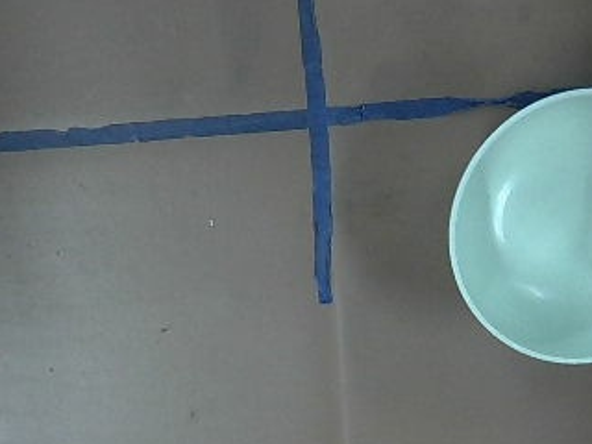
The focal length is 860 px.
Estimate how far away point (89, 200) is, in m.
0.459
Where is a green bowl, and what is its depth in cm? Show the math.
Location: (585, 208)
Edges: (585, 89), (585, 361)
Size in the image = 361 − 89 = 272 px
Real size ≈ 13.5 cm
Depth = focal length × real size ÷ size in the image = 860 × 13.5 ÷ 272 = 42.7 cm
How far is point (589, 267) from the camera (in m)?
0.467
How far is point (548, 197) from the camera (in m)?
0.460
